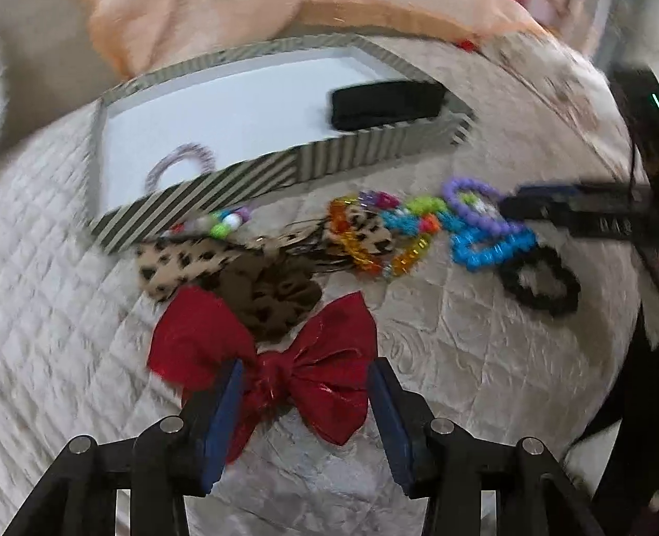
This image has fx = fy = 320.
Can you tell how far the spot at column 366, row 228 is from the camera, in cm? 18.6 cm
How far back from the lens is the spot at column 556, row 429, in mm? 146 mm
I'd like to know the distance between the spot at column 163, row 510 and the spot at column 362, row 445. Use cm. 11.5 cm
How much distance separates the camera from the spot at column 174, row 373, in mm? 124 mm
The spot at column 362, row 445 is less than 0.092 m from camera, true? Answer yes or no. no
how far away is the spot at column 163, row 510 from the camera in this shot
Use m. 0.043 m
